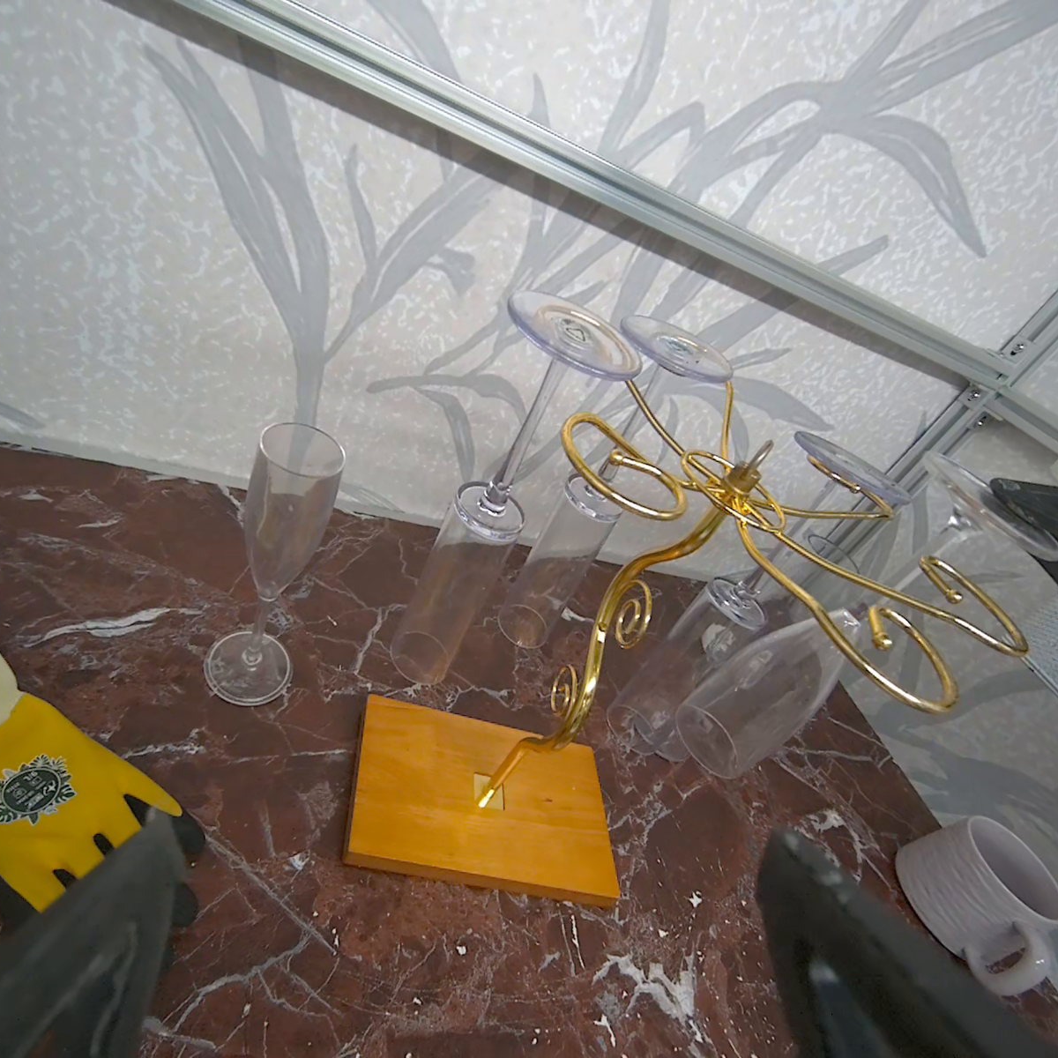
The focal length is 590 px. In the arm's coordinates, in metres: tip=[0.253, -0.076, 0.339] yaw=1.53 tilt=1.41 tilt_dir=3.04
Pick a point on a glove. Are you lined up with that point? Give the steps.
Glove: pixel (13, 796)
Going straight down, the gripper lands: below the image
Offset right in the image ≈ -0.154 m
Offset up in the image ≈ 0.139 m
Image right, in the arm's axes = (cos(yaw), sin(yaw)) = (cos(1.53), sin(1.53)) = (0.041, 0.999)
Image up, in the arm's axes = (-sin(yaw), cos(yaw)) = (-0.999, 0.041)
Move = offset right × image right + offset up × image up = -0.154 × (0.041, 0.999) + 0.139 × (-0.999, 0.041) = (-0.145, -0.148) m
New position = tip + move = (0.253, -0.076) + (-0.145, -0.148) = (0.108, -0.224) m
Length of the move = √((-0.145)² + (-0.148)²) = 0.207 m
Lined up (within 0.02 m)? 0.207 ≥ 0.02, so no
